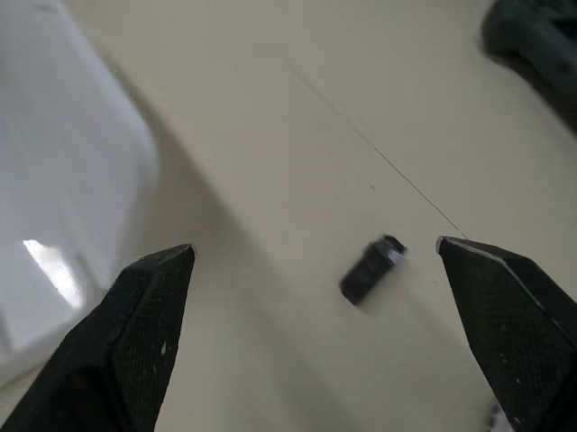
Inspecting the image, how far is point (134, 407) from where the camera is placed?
0.202ft

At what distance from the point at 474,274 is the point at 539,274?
0.047ft

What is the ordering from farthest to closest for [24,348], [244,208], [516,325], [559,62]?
[559,62], [244,208], [24,348], [516,325]

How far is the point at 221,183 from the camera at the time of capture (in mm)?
217

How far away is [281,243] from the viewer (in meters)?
0.202

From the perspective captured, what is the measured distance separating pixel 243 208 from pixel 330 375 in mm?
102

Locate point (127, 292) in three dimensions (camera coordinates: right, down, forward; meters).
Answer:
(-0.030, 0.015, 0.069)

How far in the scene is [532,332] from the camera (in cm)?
6.4

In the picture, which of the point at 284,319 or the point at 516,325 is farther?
the point at 284,319

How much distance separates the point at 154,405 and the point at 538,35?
340 mm

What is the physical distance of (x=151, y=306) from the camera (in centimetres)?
6.9

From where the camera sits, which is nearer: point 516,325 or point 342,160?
point 516,325

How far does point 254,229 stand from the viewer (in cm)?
20.4

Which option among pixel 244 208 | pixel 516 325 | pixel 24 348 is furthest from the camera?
pixel 244 208

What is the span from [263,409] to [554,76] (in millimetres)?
298

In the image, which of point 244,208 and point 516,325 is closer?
point 516,325

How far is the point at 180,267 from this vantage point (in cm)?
9.0

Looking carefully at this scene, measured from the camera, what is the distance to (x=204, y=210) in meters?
0.206

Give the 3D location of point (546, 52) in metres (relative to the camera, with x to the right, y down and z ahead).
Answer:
(0.194, -0.122, 0.261)

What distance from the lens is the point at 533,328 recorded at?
6.4 cm

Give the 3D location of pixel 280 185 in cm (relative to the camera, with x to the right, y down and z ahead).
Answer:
(-0.2, -1.9, 22.1)

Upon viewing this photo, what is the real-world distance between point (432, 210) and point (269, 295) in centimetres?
11.7

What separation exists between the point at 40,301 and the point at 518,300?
0.645 ft
